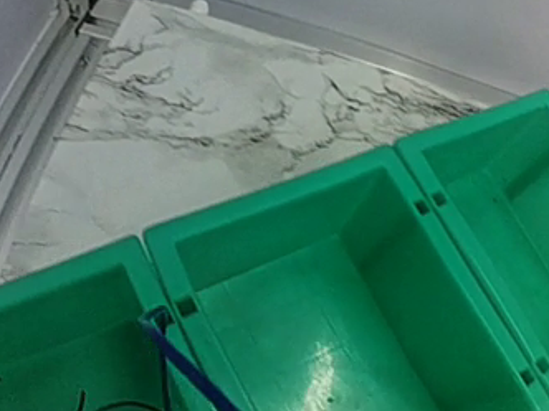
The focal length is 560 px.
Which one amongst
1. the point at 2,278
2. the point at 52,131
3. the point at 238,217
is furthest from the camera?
the point at 52,131

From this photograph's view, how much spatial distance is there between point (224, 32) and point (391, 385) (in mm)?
252

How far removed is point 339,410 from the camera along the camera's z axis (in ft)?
0.89

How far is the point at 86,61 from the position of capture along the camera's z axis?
356mm

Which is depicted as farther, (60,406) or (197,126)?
(197,126)

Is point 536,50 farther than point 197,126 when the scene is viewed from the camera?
Yes

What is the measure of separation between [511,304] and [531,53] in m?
0.24

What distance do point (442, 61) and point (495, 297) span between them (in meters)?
0.24

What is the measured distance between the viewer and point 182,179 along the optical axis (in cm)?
31.6

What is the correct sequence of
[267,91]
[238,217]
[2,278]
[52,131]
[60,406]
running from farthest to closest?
[267,91], [52,131], [2,278], [60,406], [238,217]

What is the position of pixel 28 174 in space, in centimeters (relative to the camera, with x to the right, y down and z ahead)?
(-14.9, -1.7, 31.6)

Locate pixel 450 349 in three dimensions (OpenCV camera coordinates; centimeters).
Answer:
(8.2, 6.9, 24.9)

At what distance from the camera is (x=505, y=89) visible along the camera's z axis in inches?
16.37

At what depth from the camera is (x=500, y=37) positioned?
375 millimetres

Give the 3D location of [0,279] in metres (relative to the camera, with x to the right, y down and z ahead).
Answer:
(-0.144, 0.041, 0.270)

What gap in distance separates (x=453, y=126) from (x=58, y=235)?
8.42 inches

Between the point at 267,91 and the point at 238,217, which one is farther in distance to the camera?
the point at 267,91

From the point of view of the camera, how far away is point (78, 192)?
300 mm

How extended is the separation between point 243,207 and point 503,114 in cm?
15.2

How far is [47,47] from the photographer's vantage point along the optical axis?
0.37 metres

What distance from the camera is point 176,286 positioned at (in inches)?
8.05

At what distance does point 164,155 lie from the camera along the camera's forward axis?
320mm

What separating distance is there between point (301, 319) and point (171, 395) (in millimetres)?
79
